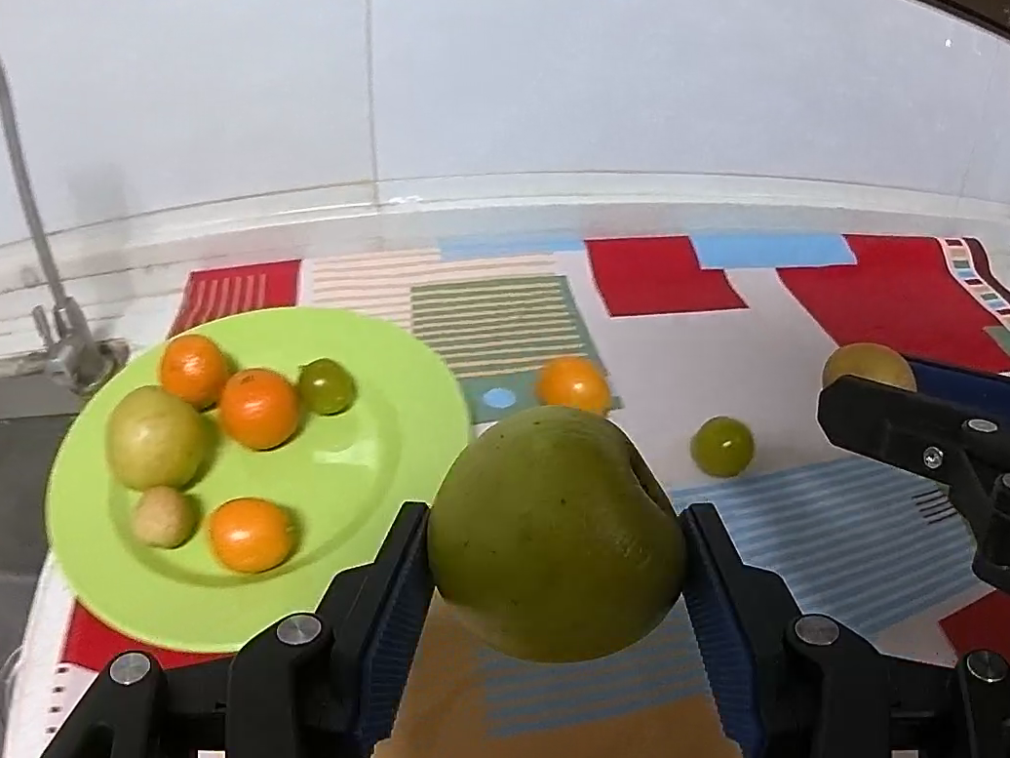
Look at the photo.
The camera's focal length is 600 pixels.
### Would denying that the yellowish-green fruit seen at (555, 538) is to the left of the green lime-like fruit seen at (722, 447) be a mistake?
yes

### If a robot cleared objects in order of distance from the camera, farthest first, would the green lime-like fruit seen at (722, 447) be cleared before the yellowish-green fruit seen at (555, 538)?
yes

### Which way should the camera pan to push the green plate seen at (349, 468) further from the centre of the view, left or right?
right

### To drag the green lime-like fruit seen at (722, 447) away from the yellowish-green fruit seen at (555, 538), should I pull it rightward in the picture?
yes

